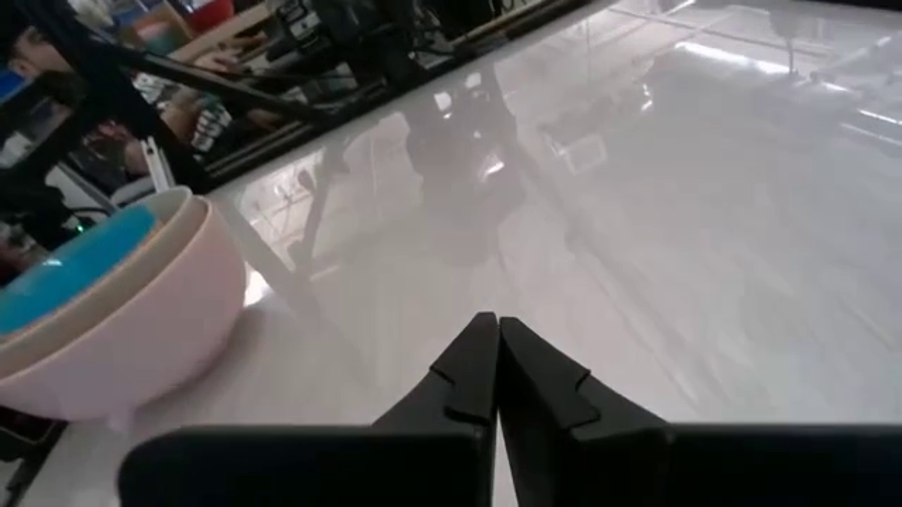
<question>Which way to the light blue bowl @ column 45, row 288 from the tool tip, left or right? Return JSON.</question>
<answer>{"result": "left"}</answer>
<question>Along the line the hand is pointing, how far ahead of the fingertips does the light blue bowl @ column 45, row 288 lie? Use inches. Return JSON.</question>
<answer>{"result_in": 8.3}</answer>
